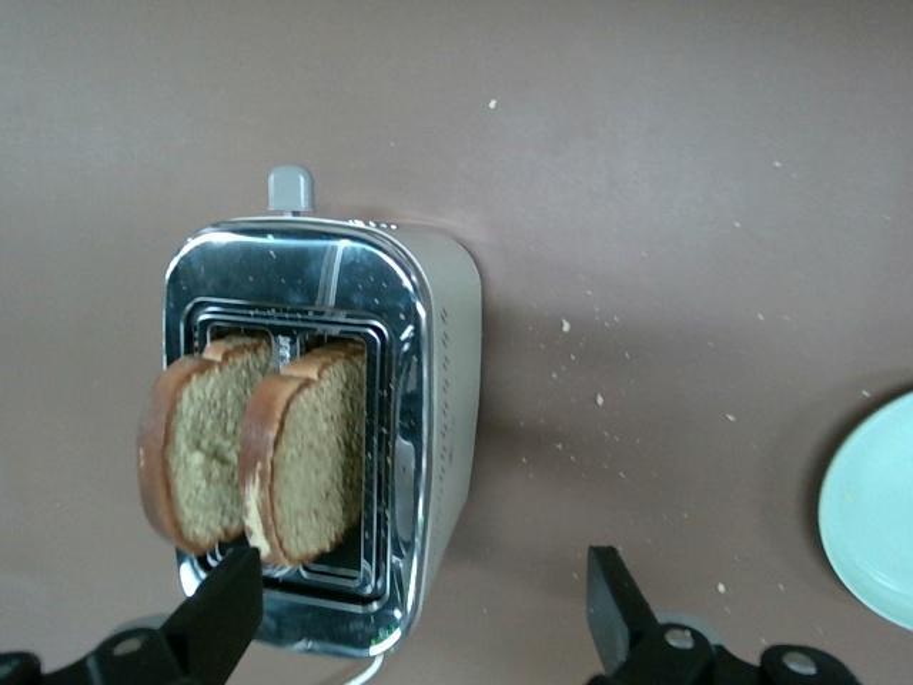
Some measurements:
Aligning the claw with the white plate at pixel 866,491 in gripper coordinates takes 314 mm right and 67 mm down.
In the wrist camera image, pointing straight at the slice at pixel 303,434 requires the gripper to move up.
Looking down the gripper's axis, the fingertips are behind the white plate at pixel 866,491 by 243 mm.
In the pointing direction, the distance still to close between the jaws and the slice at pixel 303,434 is 104 mm.
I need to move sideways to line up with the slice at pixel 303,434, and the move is 66 mm left.
